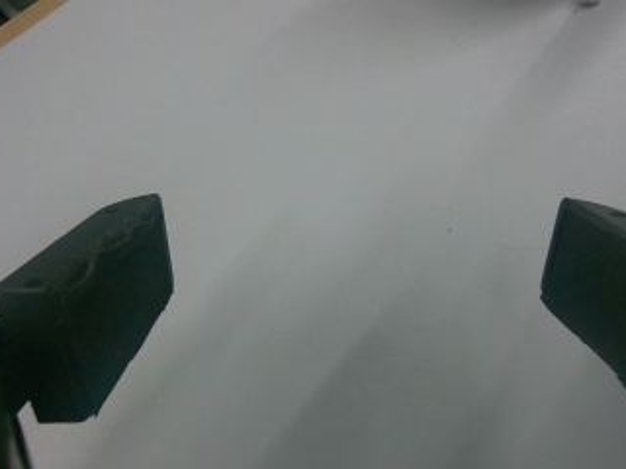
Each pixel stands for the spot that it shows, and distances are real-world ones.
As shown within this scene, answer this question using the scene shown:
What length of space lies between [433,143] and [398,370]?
9.1 cm

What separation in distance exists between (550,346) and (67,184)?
22.1 centimetres

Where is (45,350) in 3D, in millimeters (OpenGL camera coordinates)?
(-40, -18, -65)

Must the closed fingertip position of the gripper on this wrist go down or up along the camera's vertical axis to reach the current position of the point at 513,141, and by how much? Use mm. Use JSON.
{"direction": "up", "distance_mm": 31}

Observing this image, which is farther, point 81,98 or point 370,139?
point 81,98

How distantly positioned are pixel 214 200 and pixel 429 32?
133 millimetres

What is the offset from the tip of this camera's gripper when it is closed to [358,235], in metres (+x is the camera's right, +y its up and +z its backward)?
(0.008, -0.005, -0.048)

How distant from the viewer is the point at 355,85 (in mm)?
199

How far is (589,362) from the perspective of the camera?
114 mm

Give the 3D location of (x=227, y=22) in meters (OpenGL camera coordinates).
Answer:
(-0.051, 0.129, -0.259)

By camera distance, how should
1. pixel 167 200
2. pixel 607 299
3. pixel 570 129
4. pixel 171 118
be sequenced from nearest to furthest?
pixel 607 299, pixel 570 129, pixel 167 200, pixel 171 118

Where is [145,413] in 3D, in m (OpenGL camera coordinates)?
(-0.055, -0.059, -0.140)

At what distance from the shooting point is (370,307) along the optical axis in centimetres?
14.0

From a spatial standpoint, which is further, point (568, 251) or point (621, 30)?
point (621, 30)

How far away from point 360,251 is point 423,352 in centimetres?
4.2

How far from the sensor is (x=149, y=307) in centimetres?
8.5

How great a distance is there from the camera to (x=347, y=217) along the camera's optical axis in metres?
0.161

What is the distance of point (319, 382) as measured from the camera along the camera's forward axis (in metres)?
0.131

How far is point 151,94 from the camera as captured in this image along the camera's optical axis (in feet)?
0.784

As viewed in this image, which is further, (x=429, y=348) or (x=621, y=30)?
(x=621, y=30)

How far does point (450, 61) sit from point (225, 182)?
0.116 meters

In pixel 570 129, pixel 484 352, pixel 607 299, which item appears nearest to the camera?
pixel 607 299

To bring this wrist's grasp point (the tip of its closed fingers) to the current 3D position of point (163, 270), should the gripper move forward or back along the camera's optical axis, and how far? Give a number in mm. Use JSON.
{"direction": "back", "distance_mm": 18}

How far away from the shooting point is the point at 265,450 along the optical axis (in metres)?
0.124

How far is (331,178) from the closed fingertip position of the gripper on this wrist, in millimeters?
68

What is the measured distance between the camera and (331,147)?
0.182 meters

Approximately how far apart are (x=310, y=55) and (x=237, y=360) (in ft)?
0.517
